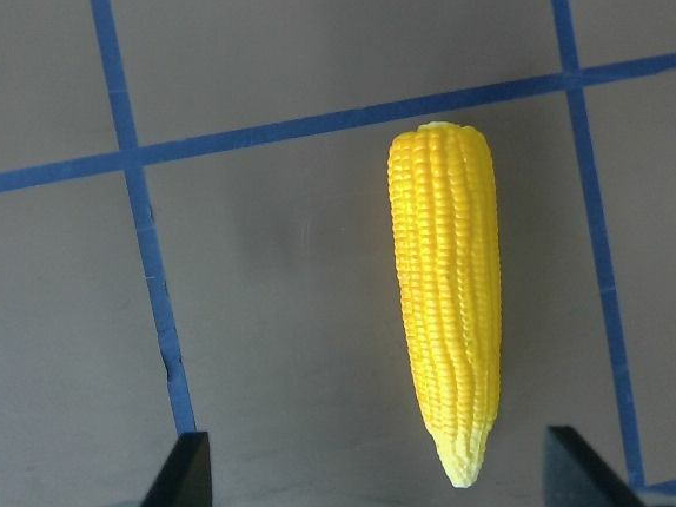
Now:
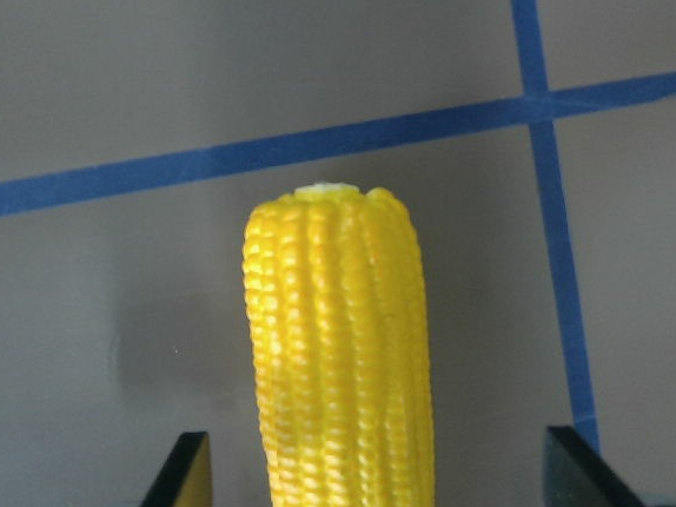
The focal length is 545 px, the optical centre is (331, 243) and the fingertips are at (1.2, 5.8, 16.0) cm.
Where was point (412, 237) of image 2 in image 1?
[488, 152]
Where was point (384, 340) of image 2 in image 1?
[471, 204]
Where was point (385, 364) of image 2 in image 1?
[472, 218]
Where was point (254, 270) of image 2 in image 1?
[397, 169]
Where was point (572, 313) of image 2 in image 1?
[598, 216]
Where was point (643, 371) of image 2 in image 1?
[650, 260]
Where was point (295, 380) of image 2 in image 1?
[421, 227]
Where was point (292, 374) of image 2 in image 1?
[419, 224]
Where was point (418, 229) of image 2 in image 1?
[491, 149]
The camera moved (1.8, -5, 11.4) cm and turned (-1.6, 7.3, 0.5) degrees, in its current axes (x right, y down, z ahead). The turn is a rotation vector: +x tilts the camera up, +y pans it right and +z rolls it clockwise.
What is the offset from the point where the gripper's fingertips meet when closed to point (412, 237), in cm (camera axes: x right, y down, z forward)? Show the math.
In image 1: (488, 152)
Lens distortion: small
With the camera's turn undone = (488, 152) rotated by (1.6, -7.3, -0.5) degrees = (415, 138)
Parallax in y = 138 - 237 = -99 px
Pixels from centre = 138 - 243 = -105 px
Depth = (focal length · move down - pixels from centre · move ahead) / parallax = (545 · (-5) - (-105) · 11.4) / (-99) = (-2725 - (-1197)) / (-99) = -1528 / (-99) = 15.4 cm
Right of the camera = (x - centre x) · depth / focal length = (412 - 331) · 15.4 / 545 = 2.3 cm
Down from the camera = (y - centre y) · depth / focal length = (237 - 243) · 15.4 / 545 = -0.2 cm
From the fingertips = (right, down, depth) - fingertips = (2.3, -0.2, 15.4) - (1.2, 5.8, 16.0) = (1.1, -6.0, -0.6) cm
Between the fingers? no
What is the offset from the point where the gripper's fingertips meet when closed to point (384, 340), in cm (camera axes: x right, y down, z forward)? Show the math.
In image 1: (471, 204)
Lens distortion: small
With the camera's turn undone = (471, 204) rotated by (1.6, -7.3, -0.5) degrees = (399, 189)
Parallax in y = 189 - 340 = -151 px
Pixels from centre = 189 - 243 = -54 px
Depth = (focal length · move down - pixels from centre · move ahead) / parallax = (545 · (-5) - (-54) · 11.4) / (-151) = (-2725 - (-615.6)) / (-151) = -2109.4 / (-151) = 14.0 cm
Right of the camera = (x - centre x) · depth / focal length = (384 - 331) · 14.0 / 545 = 1.4 cm
Down from the camera = (y - centre y) · depth / focal length = (340 - 243) · 14.0 / 545 = 2.5 cm
From the fingertips = (right, down, depth) - fingertips = (1.4, 2.5, 14.0) - (1.2, 5.8, 16.0) = (0.2, -3.3, -2.0) cm
Between the fingers? no
